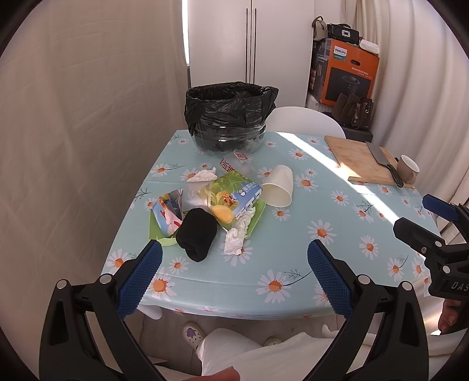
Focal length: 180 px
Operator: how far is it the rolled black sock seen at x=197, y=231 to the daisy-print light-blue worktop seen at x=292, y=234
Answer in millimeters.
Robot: 192mm
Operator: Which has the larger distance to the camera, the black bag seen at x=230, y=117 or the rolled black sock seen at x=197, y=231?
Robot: The black bag
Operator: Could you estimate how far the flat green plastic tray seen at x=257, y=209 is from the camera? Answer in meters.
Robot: 0.362m
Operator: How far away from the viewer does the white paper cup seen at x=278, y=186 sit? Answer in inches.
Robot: 14.8in
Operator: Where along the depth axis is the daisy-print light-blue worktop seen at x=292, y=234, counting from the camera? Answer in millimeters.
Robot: 349mm
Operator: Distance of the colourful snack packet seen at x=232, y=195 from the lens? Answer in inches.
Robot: 13.3in
